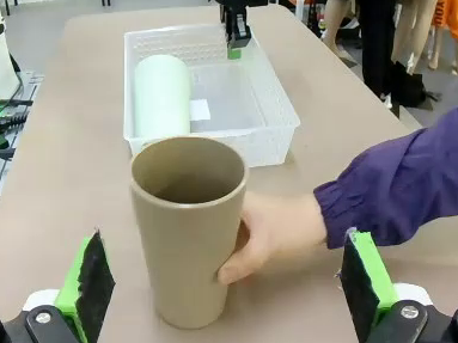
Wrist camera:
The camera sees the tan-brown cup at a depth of 295 millimeters.
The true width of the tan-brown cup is 75 millimeters.
